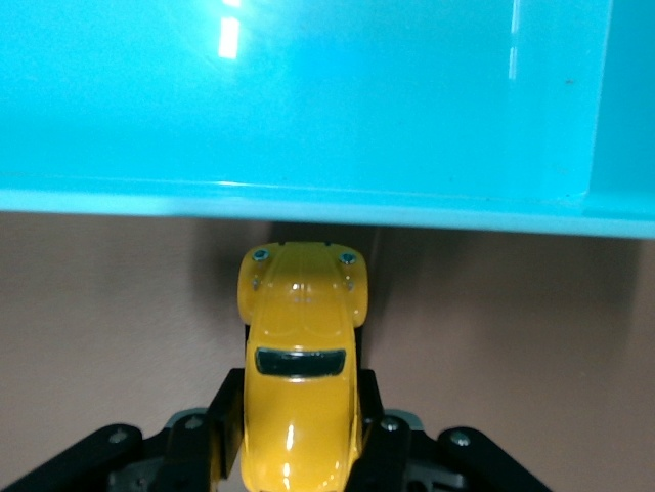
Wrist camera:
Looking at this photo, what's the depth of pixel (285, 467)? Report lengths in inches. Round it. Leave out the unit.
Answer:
5
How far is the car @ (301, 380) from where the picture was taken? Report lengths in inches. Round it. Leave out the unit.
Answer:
5
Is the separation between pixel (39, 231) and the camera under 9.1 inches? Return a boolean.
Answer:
True
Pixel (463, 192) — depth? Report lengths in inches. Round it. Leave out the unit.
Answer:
8
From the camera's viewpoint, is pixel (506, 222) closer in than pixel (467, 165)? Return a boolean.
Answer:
True
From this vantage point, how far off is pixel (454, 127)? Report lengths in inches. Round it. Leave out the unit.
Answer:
8
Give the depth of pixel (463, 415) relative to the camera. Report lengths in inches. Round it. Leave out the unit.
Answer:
8
